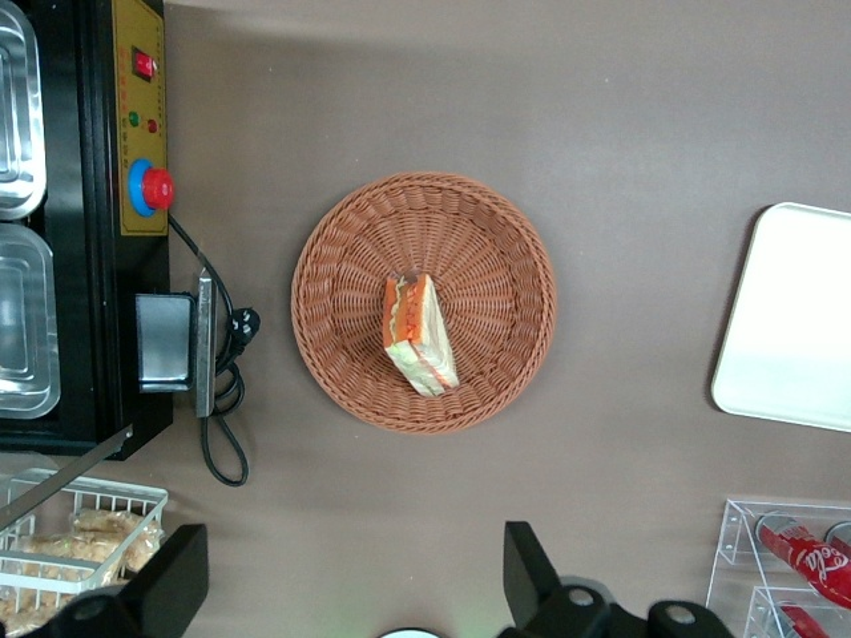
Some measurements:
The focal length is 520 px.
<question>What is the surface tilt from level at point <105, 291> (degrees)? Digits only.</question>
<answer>58</answer>
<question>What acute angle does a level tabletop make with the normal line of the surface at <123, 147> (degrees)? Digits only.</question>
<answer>2</answer>
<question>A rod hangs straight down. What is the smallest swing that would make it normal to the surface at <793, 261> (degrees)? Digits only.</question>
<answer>0</answer>
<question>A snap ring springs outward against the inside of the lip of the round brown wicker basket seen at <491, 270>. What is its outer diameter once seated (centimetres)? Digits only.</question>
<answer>27.4</answer>
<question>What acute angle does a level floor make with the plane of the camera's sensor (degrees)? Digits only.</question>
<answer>9</answer>
